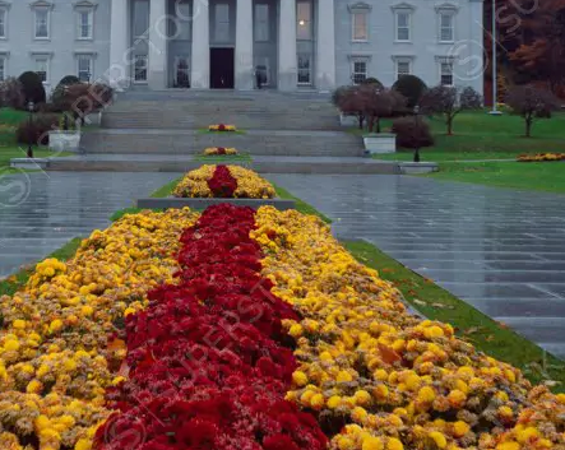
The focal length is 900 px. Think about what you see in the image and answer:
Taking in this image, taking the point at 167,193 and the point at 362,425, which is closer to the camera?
the point at 362,425

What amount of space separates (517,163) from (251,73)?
26598mm

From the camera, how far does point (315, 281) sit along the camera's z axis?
21.4 ft

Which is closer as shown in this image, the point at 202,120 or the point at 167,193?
the point at 167,193

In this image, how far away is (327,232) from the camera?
1019 centimetres

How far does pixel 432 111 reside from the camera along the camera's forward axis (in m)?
46.9

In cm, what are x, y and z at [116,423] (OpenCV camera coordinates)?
(-59, 70, 315)

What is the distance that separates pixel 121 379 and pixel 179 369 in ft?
1.22

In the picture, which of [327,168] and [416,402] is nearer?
[416,402]

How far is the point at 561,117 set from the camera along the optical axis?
53900 millimetres

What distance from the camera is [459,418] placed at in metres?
3.74

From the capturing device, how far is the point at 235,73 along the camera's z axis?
198ft

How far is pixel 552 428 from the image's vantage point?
3285mm

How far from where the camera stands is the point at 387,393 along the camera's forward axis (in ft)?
12.6

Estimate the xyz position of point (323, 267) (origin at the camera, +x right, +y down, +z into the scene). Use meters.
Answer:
(0.32, 0.33, 7.17)

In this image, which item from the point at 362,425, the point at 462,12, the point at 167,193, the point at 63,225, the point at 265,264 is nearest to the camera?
the point at 362,425

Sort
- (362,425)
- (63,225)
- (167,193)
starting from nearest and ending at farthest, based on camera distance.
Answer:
1. (362,425)
2. (63,225)
3. (167,193)

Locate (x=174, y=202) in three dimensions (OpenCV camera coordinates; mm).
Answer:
(-1710, -363, 13987)

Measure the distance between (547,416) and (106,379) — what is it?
191 cm

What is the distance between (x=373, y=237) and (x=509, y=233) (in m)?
2.13

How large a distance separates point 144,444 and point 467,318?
409 cm

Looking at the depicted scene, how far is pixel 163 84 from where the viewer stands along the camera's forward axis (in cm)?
5956

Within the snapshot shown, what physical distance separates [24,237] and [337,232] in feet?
13.9
